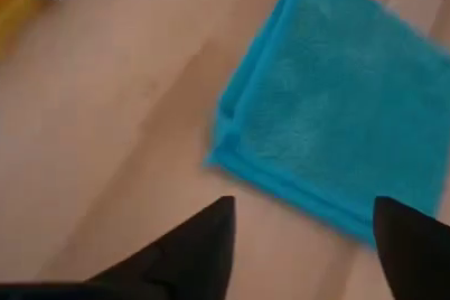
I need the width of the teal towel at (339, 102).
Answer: 0.155 m
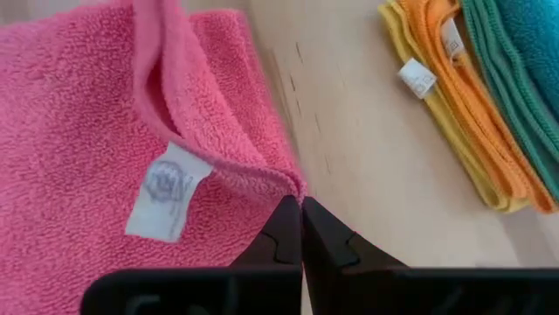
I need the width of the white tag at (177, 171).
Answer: 0.021 m
